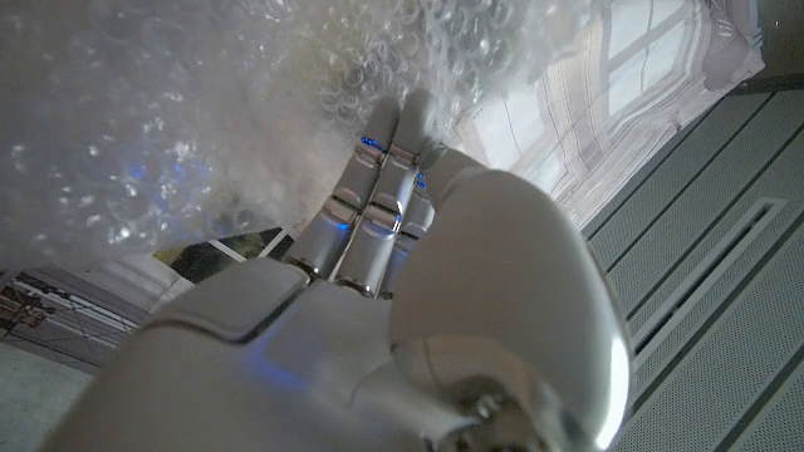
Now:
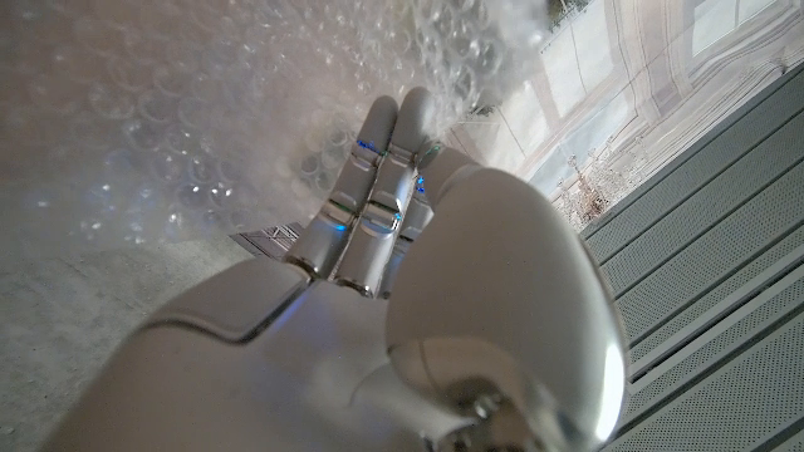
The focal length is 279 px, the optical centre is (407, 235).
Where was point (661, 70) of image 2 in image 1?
[585, 130]
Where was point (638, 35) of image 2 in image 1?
[564, 98]
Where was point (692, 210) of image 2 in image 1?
[609, 235]
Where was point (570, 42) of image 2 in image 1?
[503, 109]
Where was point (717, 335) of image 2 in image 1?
[645, 361]
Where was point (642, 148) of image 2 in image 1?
[574, 203]
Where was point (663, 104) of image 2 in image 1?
[589, 161]
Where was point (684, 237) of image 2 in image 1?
[605, 263]
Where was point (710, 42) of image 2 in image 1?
[622, 103]
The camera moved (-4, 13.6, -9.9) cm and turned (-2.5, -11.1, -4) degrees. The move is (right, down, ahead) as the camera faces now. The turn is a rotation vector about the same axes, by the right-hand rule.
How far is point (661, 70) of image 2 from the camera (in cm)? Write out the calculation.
Match in image 1: (585, 130)
Lens distortion: small, but non-square pixels can throw off triangulation
Depth by eye ~ 66.1 cm
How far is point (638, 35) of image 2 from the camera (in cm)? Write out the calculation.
Match in image 1: (564, 98)
Lens distortion: small, but non-square pixels can throw off triangulation
Depth by eye ~ 61.1 cm
